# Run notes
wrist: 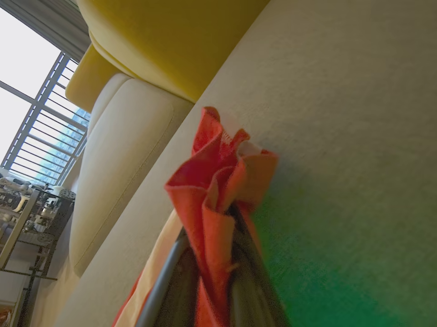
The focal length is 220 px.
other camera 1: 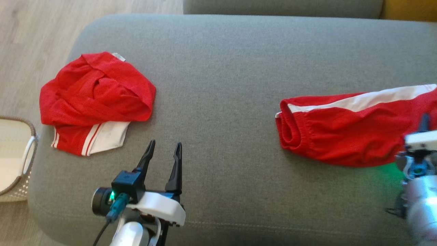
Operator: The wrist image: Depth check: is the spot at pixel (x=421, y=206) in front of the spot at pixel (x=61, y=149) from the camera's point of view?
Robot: Yes
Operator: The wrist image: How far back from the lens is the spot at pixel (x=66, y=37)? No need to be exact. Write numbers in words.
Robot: Two hundred twenty-five centimetres
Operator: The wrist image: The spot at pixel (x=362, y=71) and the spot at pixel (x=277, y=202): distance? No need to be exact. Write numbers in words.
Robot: Eleven centimetres
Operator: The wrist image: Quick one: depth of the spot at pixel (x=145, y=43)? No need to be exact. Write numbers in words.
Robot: Thirty-eight centimetres
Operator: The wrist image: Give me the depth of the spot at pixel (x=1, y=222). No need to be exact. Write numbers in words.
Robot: Two hundred twenty-three centimetres
